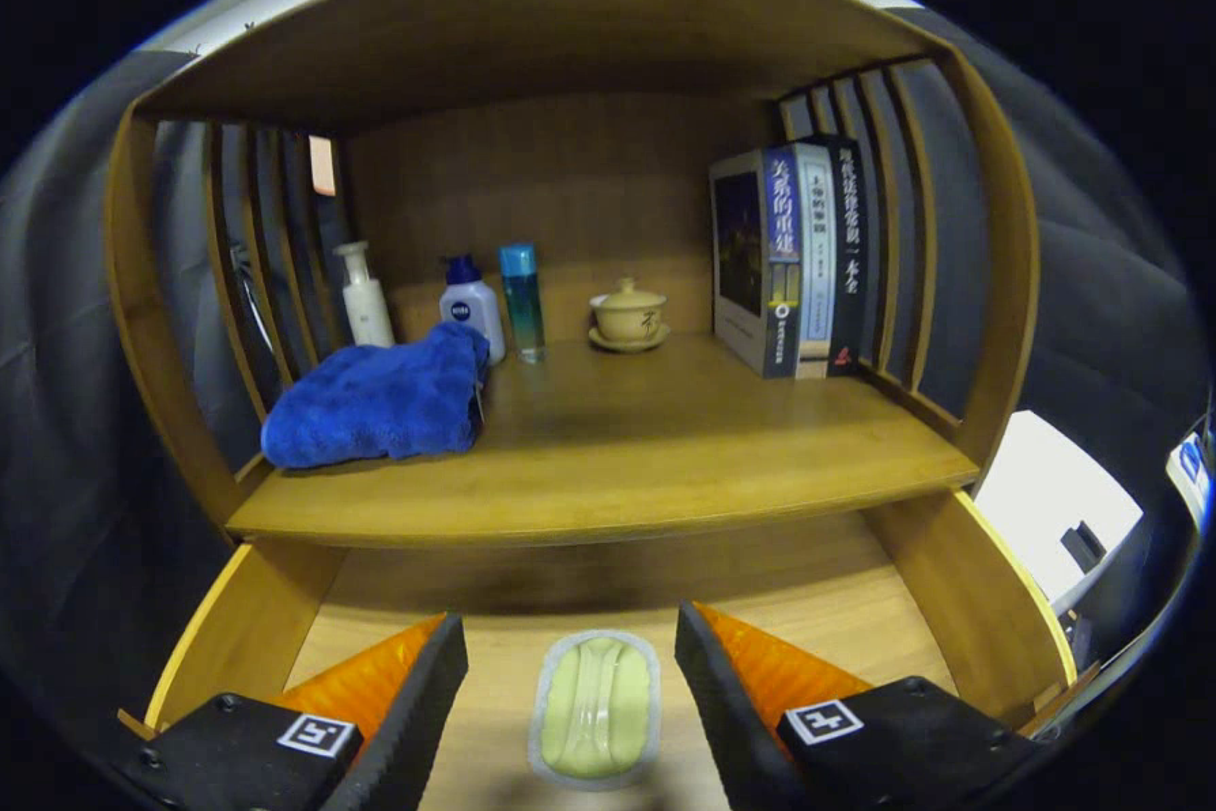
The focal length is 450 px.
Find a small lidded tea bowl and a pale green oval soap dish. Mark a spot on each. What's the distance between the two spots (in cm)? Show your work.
Small lidded tea bowl: pixel (627, 313), depth: about 43.1 cm
Pale green oval soap dish: pixel (595, 708), depth: about 22.6 cm
Offset across the image: about 33.8 cm
Depth offset = 43.1 - 22.6 = 20.5 cm
Straight-line distance = sqrt(offset across the image^2 + depth offset^2) = sqrt(33.8^2 + 20.5^2) = 39.5 cm
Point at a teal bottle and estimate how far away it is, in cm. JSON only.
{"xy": [522, 300], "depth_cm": 43.6}
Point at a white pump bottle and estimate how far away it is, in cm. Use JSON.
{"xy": [363, 294], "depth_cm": 41.3}
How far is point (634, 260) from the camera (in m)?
0.479
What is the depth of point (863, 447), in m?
0.262
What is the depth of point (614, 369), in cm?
43.8
